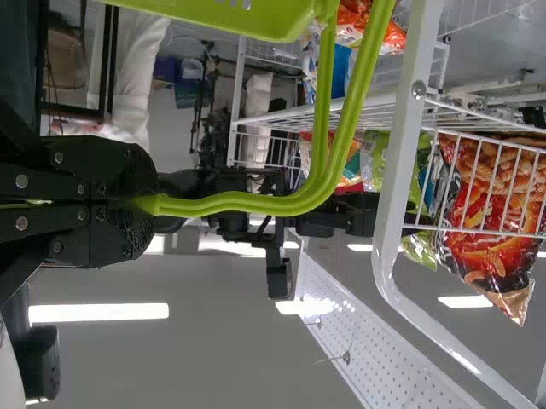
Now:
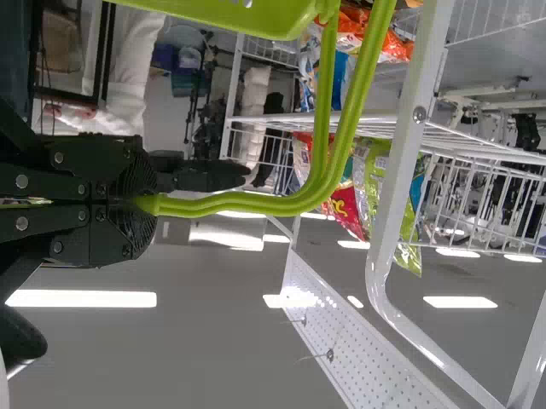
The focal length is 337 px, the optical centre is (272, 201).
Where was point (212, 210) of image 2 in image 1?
moved
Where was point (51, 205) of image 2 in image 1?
on the gripper
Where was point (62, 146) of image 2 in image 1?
on the gripper
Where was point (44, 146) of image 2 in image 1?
on the gripper
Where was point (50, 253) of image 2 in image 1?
on the gripper
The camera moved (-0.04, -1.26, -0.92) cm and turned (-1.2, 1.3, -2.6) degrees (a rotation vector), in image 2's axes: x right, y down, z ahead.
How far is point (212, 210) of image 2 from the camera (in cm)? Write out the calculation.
Same point in image 1: it moved, so can't triangulate
Depth by eye ≈ 18.7 cm
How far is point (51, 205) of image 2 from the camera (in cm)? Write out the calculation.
Same point in image 1: it moves with the camera, so can't triangulate
Depth by eye ≈ 12.1 cm
